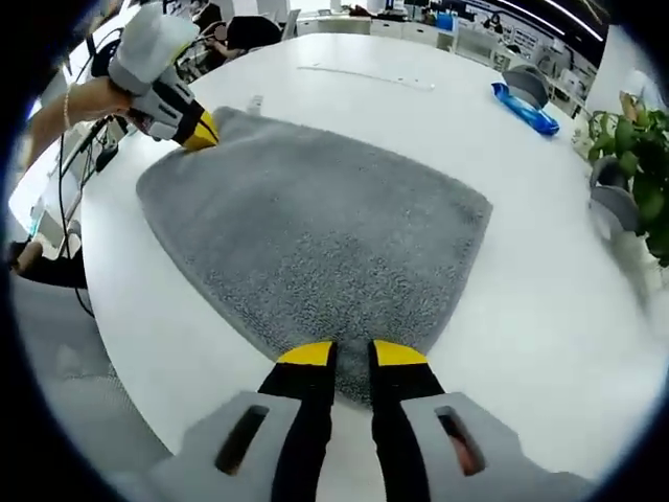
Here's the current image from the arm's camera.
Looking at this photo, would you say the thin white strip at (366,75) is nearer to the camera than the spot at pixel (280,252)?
Nope.
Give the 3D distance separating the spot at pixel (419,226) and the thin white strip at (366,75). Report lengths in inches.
13.7 in.
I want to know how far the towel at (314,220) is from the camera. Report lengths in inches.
6.1 in.
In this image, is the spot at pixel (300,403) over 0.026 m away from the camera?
Yep.
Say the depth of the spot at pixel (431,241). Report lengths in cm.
14.5 cm.
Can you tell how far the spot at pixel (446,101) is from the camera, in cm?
27.7 cm.
